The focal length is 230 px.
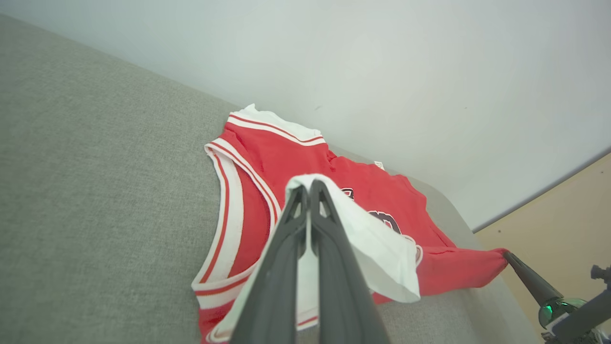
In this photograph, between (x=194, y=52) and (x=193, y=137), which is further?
(x=194, y=52)

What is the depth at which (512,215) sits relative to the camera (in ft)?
3.74

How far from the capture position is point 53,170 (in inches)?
6.23

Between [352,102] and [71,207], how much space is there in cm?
53.8

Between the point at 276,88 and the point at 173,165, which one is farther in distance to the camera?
the point at 276,88

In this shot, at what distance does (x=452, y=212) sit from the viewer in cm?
65.3

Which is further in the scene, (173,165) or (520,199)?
(520,199)

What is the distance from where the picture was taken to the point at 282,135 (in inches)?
12.59

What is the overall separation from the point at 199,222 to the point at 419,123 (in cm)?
64.0

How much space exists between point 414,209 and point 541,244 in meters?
1.06

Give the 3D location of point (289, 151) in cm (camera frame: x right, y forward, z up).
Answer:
(-2.3, 31.3, 4.3)

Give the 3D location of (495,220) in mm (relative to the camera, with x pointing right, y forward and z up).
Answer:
(993, 1182, -196)

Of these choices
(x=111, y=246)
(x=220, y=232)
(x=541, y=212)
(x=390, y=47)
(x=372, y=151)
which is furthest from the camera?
(x=541, y=212)

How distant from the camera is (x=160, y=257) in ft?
0.54

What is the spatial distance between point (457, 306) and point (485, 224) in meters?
1.13

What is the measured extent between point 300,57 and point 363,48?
0.14m

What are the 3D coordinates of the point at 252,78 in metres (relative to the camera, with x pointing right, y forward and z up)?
(-0.114, 0.476, 0.218)

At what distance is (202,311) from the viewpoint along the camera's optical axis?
15.5cm

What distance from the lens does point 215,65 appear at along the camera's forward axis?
1.455 feet

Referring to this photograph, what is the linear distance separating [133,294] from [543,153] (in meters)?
1.27

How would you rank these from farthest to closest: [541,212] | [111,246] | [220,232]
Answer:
[541,212] → [220,232] → [111,246]

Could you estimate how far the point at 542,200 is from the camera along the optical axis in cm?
105.5

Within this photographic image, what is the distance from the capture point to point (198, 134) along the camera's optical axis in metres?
0.27
